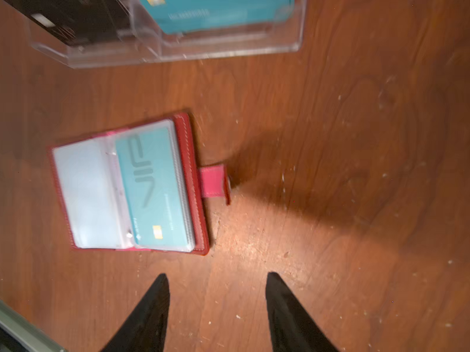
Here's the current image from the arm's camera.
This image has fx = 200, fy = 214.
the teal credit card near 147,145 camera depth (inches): 6
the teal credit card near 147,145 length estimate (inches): 4
